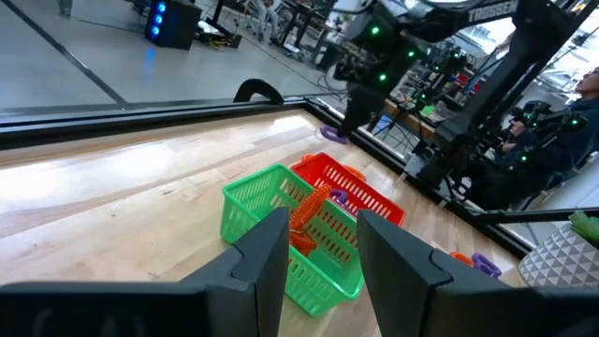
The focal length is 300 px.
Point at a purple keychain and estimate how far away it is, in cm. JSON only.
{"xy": [489, 266], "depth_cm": 53.2}
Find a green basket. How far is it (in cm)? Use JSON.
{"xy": [325, 277], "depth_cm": 24.9}
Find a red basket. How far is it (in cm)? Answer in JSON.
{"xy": [319, 169], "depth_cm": 46.2}
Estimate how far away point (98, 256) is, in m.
0.232
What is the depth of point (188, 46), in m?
3.184
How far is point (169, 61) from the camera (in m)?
2.796
